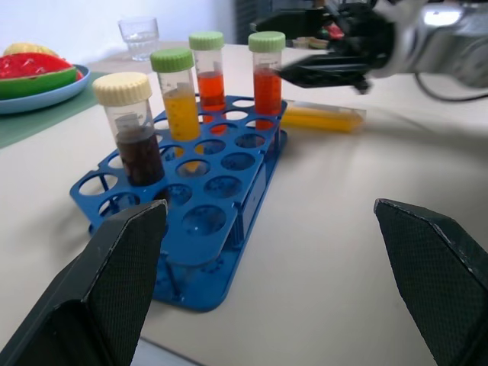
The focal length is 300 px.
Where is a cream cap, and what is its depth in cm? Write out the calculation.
Location: (119, 89)
Endpoints: (95, 94), (149, 82)
Span in the image = √((149 - 95)² + (94 - 82)²) = 55 px
Real span ≈ 3.2 cm
Distance = focal length · real span / span in the image = 300 · 3.2 / 55 = 17.5 cm
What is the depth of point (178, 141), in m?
0.271
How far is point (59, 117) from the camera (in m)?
0.432
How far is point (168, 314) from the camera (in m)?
0.183
